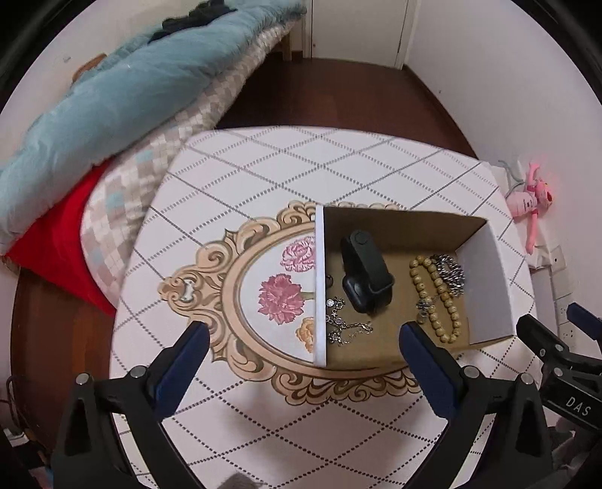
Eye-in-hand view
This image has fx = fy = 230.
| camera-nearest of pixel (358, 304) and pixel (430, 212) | Pixel (430, 212) |
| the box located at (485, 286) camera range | 17 cm |
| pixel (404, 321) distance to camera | 20 cm |
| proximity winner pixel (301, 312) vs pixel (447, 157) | Pixel (301, 312) |
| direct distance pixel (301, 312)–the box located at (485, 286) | 19 cm |
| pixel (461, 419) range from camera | 4 cm |
